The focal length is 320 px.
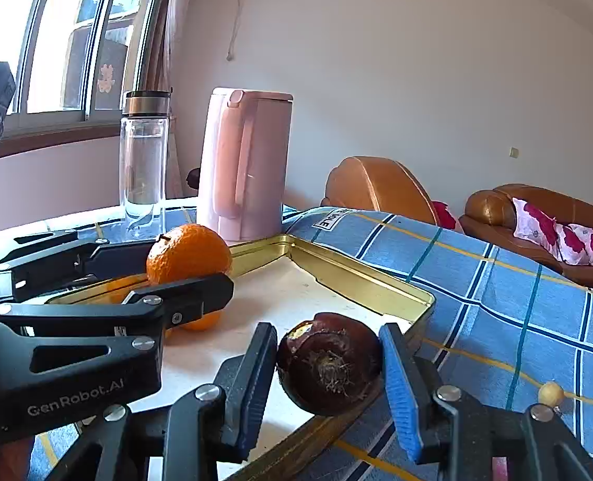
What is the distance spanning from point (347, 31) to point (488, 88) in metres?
1.272

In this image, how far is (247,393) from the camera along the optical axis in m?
0.078

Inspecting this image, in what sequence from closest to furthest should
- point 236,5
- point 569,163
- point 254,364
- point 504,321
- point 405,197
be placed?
point 254,364 < point 504,321 < point 405,197 < point 236,5 < point 569,163

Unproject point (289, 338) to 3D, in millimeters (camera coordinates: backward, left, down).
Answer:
(-113, 3, 36)

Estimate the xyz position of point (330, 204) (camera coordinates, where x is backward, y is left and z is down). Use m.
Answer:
(-2.006, -0.212, -0.225)

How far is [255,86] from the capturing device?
2279mm

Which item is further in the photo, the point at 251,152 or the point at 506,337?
the point at 251,152

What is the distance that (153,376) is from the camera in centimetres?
8.7

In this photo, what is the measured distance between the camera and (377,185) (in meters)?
1.319

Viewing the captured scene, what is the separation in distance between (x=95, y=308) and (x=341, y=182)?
66.12 inches

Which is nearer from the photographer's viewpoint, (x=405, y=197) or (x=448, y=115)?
(x=405, y=197)

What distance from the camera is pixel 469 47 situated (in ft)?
6.626

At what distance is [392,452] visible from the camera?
0.540ft

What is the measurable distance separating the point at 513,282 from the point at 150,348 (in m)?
0.387

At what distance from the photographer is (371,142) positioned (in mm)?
2379

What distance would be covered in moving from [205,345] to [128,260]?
116mm

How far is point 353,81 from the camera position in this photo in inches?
87.47

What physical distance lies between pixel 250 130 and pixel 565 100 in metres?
3.303

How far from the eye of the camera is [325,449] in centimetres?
16.8

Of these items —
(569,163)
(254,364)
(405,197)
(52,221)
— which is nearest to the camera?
(254,364)

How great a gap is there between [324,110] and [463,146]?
117.7cm

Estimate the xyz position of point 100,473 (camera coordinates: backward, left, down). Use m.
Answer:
(-0.044, 0.043, 0.048)
